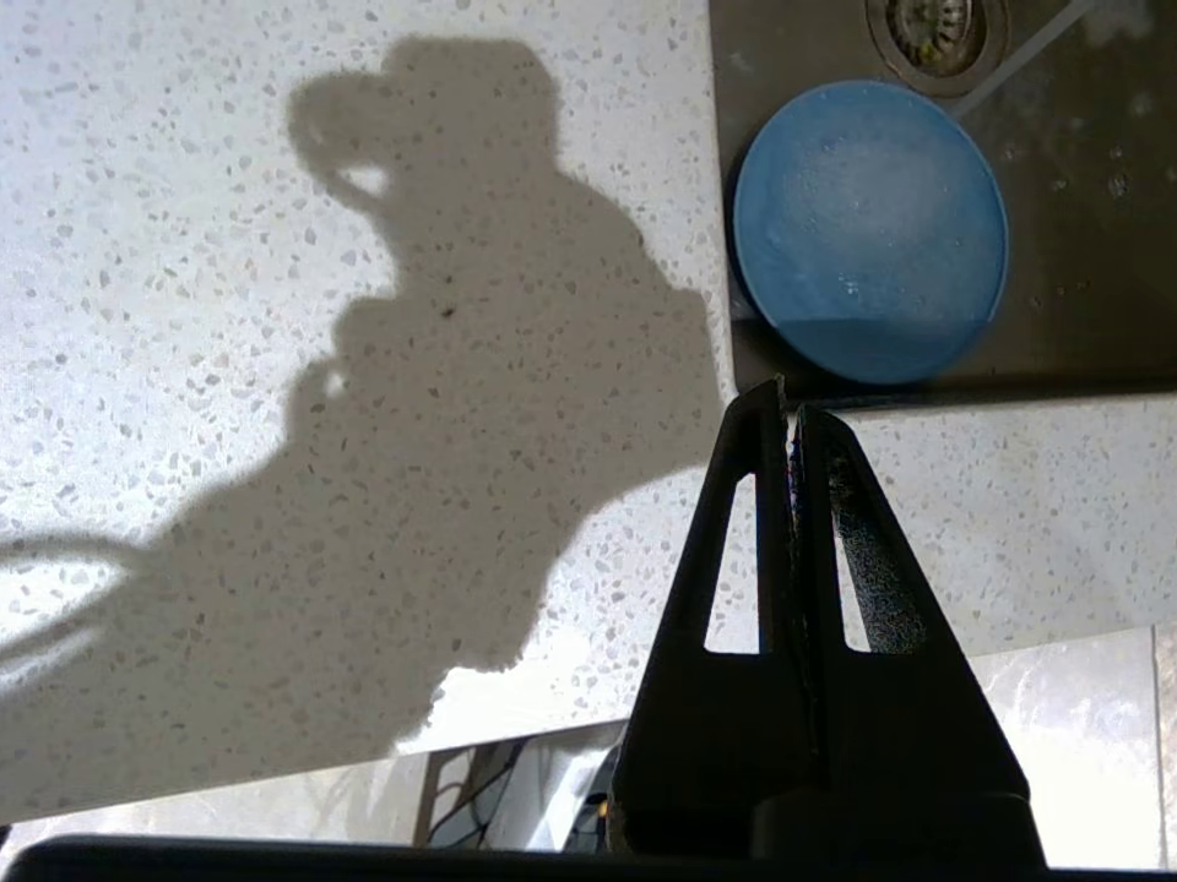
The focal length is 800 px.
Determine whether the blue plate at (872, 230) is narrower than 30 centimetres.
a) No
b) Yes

b)

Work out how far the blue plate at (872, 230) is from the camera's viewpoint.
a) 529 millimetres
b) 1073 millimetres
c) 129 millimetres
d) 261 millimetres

a)

